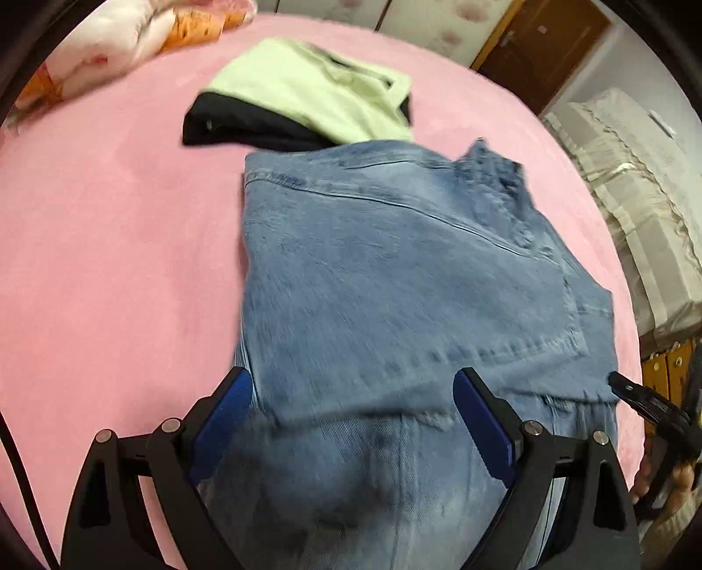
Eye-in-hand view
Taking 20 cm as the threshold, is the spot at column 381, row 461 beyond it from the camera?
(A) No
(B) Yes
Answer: (A)
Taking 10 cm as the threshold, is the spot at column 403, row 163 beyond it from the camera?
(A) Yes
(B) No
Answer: (A)
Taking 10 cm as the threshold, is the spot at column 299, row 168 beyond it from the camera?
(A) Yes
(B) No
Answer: (A)
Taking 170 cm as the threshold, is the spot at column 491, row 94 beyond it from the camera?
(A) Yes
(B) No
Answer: (B)
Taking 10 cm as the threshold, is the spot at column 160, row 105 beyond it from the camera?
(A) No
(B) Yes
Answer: (B)
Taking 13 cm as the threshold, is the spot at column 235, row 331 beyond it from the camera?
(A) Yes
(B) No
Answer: (A)
